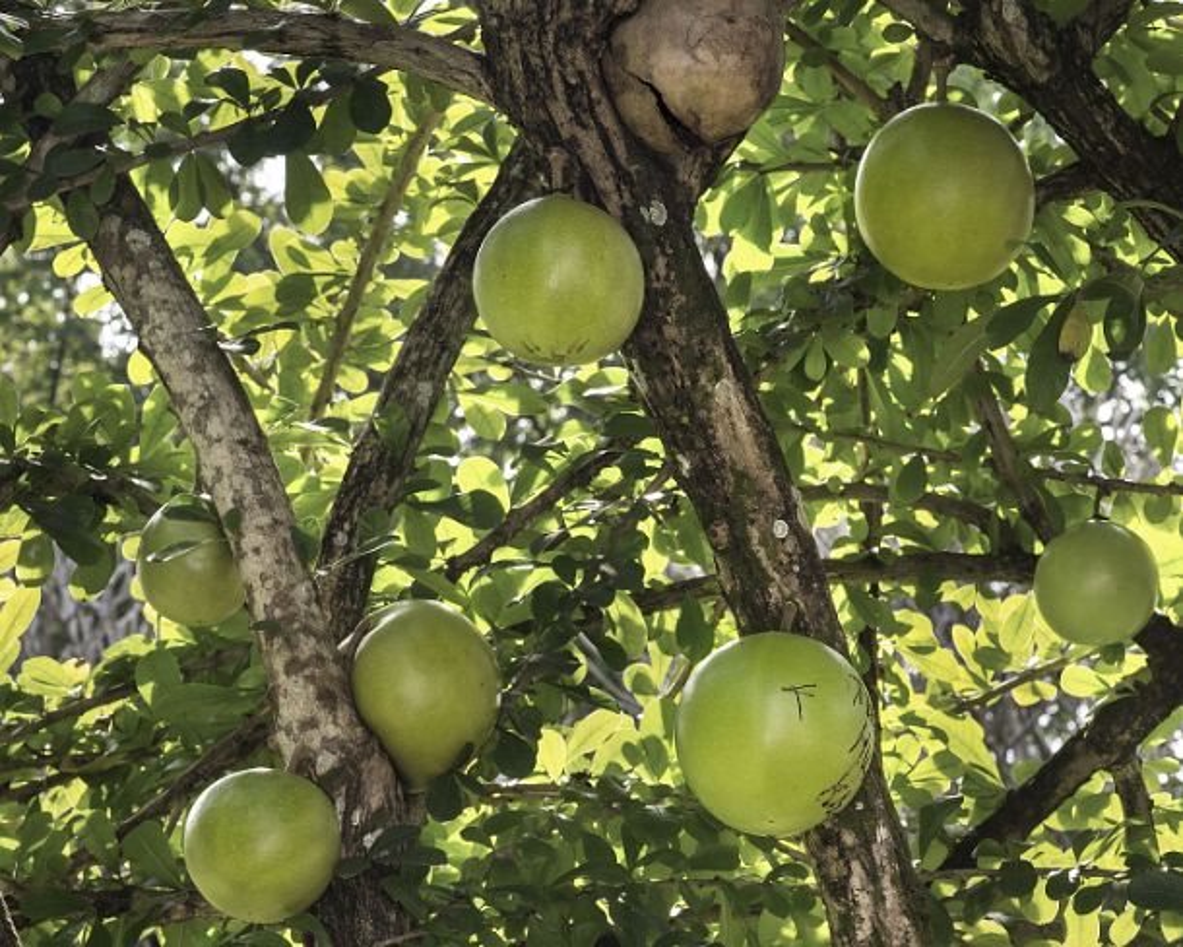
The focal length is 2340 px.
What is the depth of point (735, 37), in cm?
213.5
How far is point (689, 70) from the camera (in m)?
2.12
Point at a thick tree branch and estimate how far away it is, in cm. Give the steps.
Position in the image: (255, 542)
Edges: (121, 181), (394, 926)
Size in the image = √((394 − 121)² + (926 − 181)²) = 793 px
True size ≈ 77.2 cm
Distance from the camera = focal length × true size ÷ size in the image = 2340 × 77.2 ÷ 793 = 227.8 cm
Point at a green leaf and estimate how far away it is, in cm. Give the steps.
Position in the image: (307, 195)
Edges: (295, 152), (317, 233)
Size in the image = √((317 − 295)² + (233 − 152)²) = 84 px
True size ≈ 9.9 cm
Distance from the camera = focal length × true size ÷ size in the image = 2340 × 9.9 ÷ 84 = 275.8 cm
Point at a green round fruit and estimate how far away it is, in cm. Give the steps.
Position in the image: (774, 734)
Edges: (749, 831), (799, 635)
Size in the image = √((799 − 749)² + (831 − 635)²) = 202 px
True size ≈ 17.9 cm
Distance from the camera = focal length × true size ÷ size in the image = 2340 × 17.9 ÷ 202 = 207.4 cm
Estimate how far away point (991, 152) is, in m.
2.32
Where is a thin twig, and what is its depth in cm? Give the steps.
Position in the image: (371, 259)
Edges: (313, 418), (433, 111)
Size in the image = √((433 − 313)² + (418 − 111)²) = 330 px
True size ≈ 45.0 cm
Distance from the camera = focal length × true size ÷ size in the image = 2340 × 45.0 ÷ 330 = 319.1 cm
